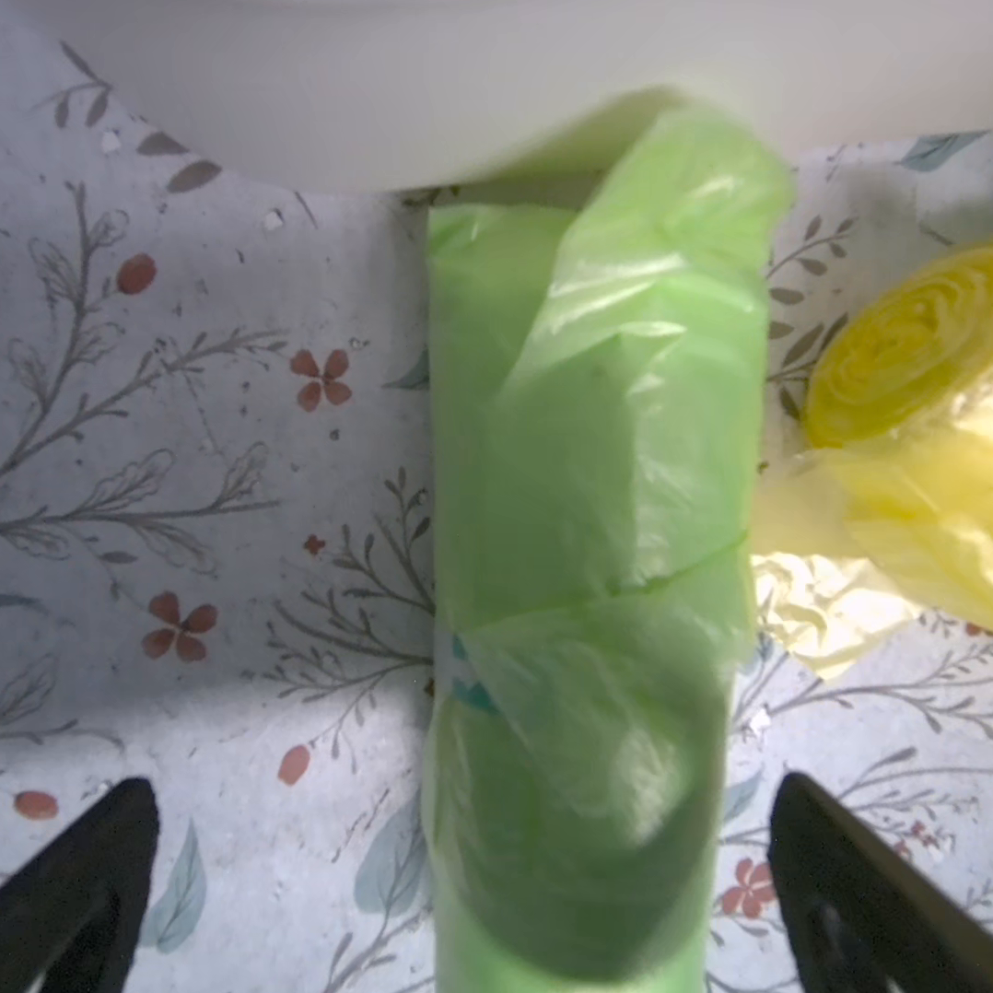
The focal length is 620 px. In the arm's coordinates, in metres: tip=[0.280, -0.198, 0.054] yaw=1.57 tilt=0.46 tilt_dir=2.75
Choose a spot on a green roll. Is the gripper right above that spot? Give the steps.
Green roll: at (597, 313)
Spot straight below the gripper: (424, 699)
Error right in the image ≈ 0.017 m
Error up in the image ≈ 0.070 m
Image right, in the arm's axes = (cos(yaw), sin(yaw)) = (cos(1.57), sin(1.57)) = (0.001, 1.000)
Image up, in the arm's axes = (-sin(yaw), cos(yaw)) = (-1.000, 0.001)
Move = error right × image right + error up × image up = 0.017 × (0.001, 1.000) + 0.070 × (-1.000, 0.001) = (-0.070, 0.017) m
Goal = tip + move = (0.280, -0.198) + (-0.070, 0.017) = (0.210, -0.181) m
Length of the move = √((-0.070)² + 0.017²) = 0.072 m
Lined up (within 0.02 m)? 0.072 ≥ 0.02, so no
